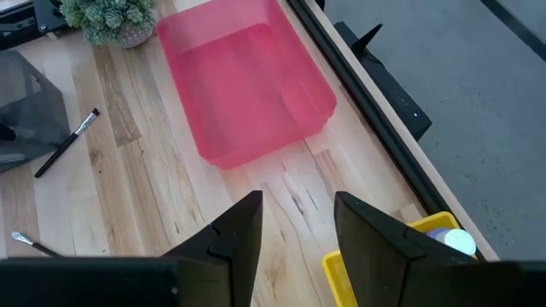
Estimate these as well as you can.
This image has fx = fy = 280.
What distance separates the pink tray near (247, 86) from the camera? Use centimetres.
45.0
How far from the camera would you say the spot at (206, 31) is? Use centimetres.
46.9
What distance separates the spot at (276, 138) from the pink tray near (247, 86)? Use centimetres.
12.9
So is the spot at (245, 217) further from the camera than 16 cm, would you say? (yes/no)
No.
